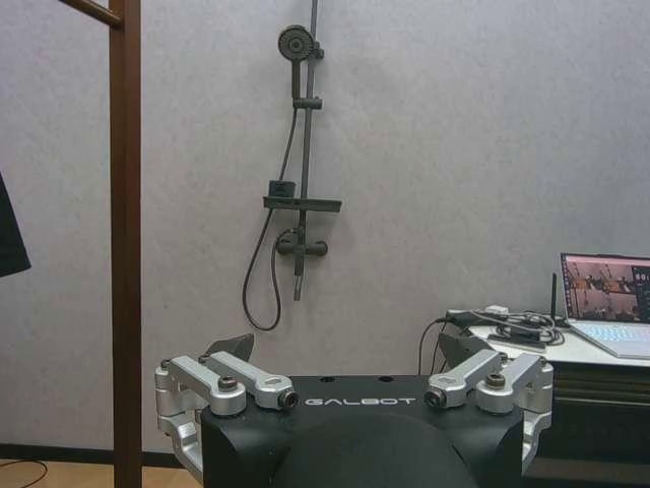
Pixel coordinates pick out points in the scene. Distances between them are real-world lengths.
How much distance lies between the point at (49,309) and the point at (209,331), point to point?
~0.65m
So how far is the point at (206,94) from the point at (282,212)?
~0.53m
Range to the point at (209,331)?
~1.59m
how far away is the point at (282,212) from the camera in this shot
~1.53m
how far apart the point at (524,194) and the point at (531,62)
~0.49m
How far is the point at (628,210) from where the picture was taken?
~1.51m
